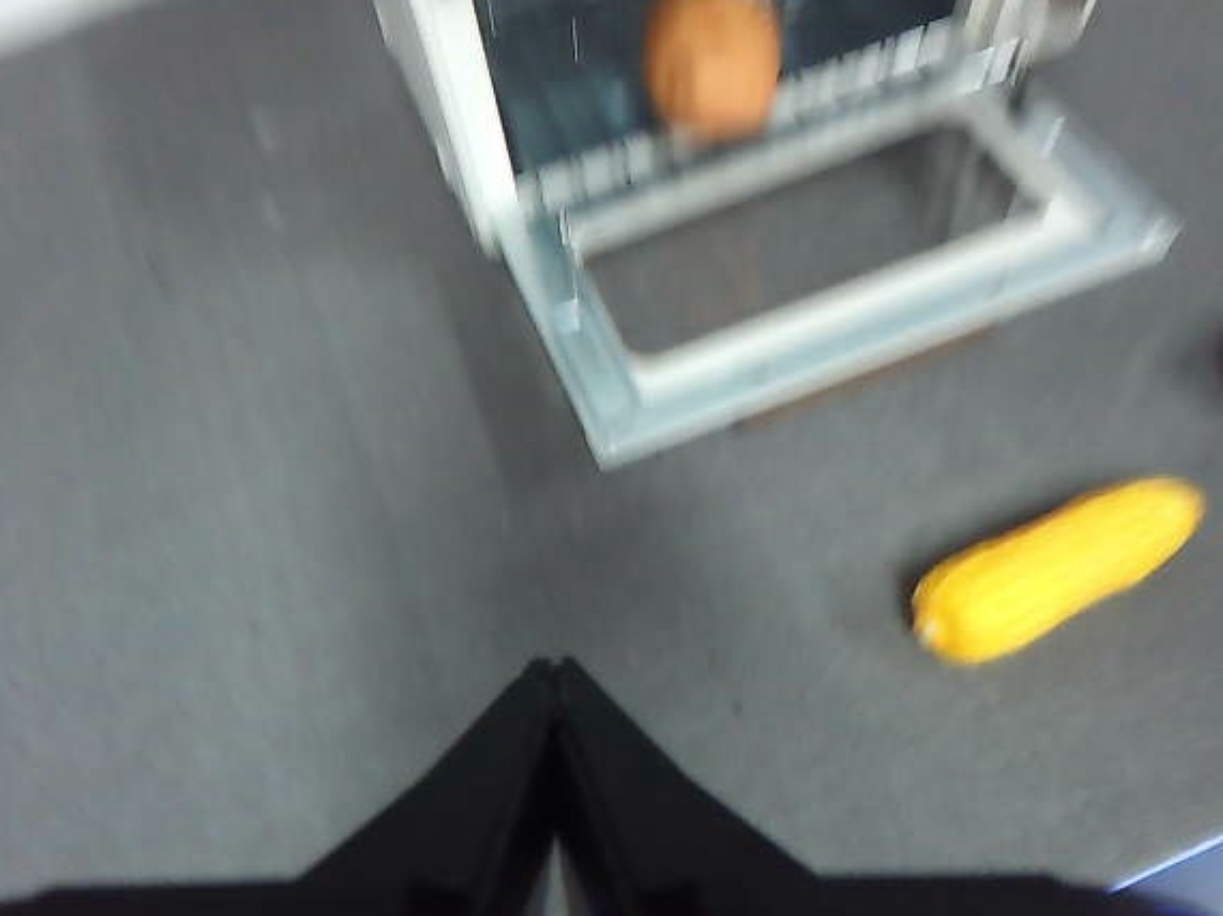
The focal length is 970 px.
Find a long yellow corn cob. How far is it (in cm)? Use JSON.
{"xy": [996, 595], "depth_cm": 40.5}
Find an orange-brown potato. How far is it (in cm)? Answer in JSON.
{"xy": [711, 52], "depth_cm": 46.3}
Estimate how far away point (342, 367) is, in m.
0.55
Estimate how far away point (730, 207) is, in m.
0.56
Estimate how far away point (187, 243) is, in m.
0.59
